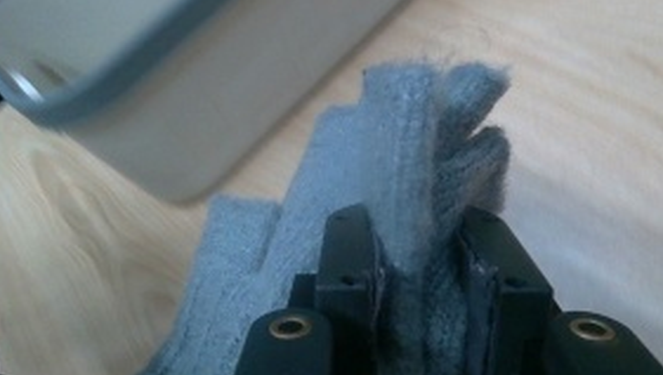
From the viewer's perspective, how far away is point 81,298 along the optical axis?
267 mm

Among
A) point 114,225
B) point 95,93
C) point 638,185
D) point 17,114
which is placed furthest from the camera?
point 17,114

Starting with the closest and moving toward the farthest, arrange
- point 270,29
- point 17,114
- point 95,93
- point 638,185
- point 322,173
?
1. point 322,173
2. point 638,185
3. point 95,93
4. point 270,29
5. point 17,114

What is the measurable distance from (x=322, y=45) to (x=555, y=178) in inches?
5.42

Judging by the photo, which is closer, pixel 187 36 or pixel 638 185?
pixel 638 185

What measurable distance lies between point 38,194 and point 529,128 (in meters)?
0.298

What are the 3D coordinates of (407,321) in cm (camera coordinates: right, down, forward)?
(1.3, 2.4, 8.8)

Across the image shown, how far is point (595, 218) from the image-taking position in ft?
0.607

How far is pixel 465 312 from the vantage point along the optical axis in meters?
0.088

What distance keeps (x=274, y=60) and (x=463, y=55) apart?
0.094 metres

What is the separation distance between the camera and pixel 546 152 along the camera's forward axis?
0.210 metres

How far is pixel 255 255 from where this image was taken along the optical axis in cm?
12.6

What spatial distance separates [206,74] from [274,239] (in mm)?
130

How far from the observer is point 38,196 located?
0.336 m

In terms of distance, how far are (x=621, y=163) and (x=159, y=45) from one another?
188mm

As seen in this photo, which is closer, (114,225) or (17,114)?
(114,225)

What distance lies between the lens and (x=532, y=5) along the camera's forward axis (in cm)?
26.3

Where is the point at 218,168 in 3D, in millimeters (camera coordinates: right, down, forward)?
(-57, -9, 267)

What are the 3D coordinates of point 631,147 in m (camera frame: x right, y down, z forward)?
(0.118, -0.016, 0.196)

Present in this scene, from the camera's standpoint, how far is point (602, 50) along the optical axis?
229 mm

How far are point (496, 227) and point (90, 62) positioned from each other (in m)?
0.354

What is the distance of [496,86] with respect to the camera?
121mm

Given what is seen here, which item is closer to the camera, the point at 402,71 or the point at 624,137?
the point at 402,71
